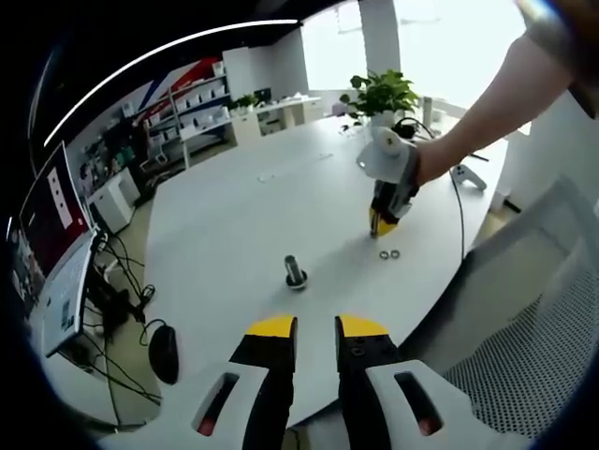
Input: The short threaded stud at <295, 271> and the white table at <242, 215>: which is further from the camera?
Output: white table
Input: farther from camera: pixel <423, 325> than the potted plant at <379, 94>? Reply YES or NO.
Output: NO.
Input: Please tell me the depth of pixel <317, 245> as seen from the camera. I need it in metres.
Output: 0.393
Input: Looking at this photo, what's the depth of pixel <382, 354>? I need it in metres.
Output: 0.064
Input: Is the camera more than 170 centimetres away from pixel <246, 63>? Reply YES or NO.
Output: YES.
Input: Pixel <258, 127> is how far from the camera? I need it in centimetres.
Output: 268.9
